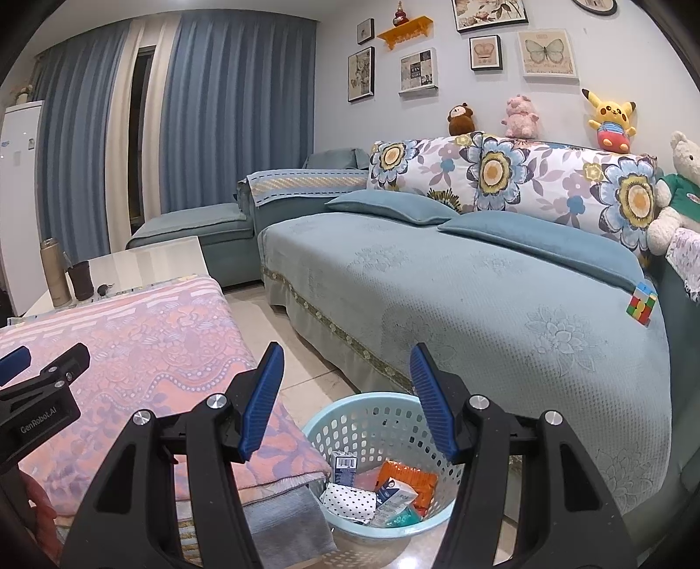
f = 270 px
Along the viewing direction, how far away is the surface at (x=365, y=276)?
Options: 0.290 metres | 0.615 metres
0.615 metres
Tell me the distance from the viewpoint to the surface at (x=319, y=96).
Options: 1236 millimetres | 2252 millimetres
2252 millimetres
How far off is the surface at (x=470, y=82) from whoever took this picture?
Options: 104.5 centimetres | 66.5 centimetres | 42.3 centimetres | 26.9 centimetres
104.5 centimetres
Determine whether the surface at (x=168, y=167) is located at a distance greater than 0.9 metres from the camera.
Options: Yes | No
Yes
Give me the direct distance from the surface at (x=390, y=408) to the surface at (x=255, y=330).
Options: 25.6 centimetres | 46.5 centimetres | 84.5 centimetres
84.5 centimetres
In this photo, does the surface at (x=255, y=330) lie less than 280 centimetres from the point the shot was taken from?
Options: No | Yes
Yes
